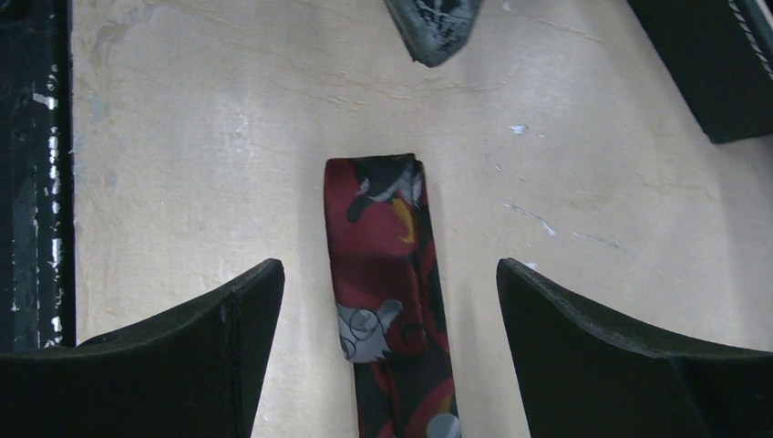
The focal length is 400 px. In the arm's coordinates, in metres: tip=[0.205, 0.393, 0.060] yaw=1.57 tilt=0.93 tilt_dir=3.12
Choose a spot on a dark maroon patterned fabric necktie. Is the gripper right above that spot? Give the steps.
Dark maroon patterned fabric necktie: at (376, 210)
Spot straight below the gripper: (389, 265)
Gap right in the picture ~ -0.005 m
Gap up in the picture ~ 0.022 m
Picture right, in the arm's axes = (cos(yaw), sin(yaw)) = (cos(1.57), sin(1.57)) = (0.001, 1.000)
Picture up, in the arm's axes = (-sin(yaw), cos(yaw)) = (-1.000, 0.001)
Move = gap right * picture right + gap up * picture up = -0.005 * (0.001, 1.000) + 0.022 * (-1.000, 0.001) = (-0.022, -0.005) m
Target = tip + move = (0.205, 0.393) + (-0.022, -0.005) = (0.183, 0.388) m
Length of the move = sqrt((-0.022)**2 + (-0.005)**2) = 0.023 m
Lined up (within 0.02 m)? 0.023 >= 0.02, so no
